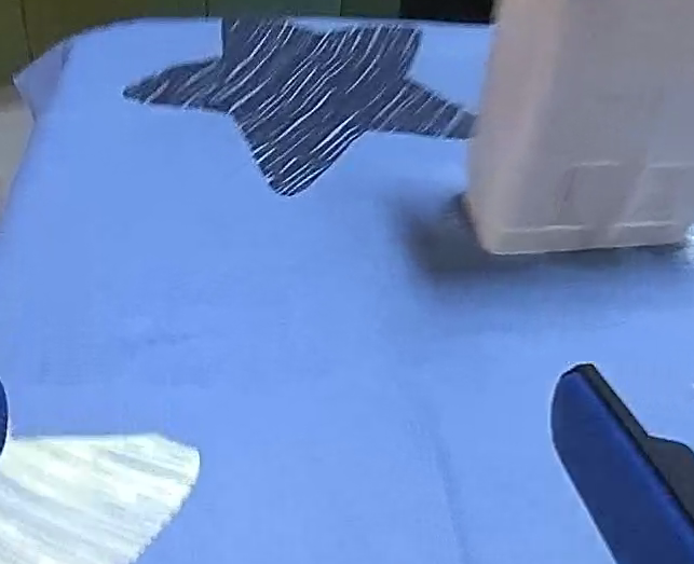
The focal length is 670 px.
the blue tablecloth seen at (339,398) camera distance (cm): 26
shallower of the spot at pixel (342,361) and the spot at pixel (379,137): spot at pixel (342,361)
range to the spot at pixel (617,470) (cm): 9
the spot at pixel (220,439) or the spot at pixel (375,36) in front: spot at pixel (220,439)
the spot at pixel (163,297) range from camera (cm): 29
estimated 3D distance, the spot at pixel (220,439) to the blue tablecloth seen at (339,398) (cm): 5
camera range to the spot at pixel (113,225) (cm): 31
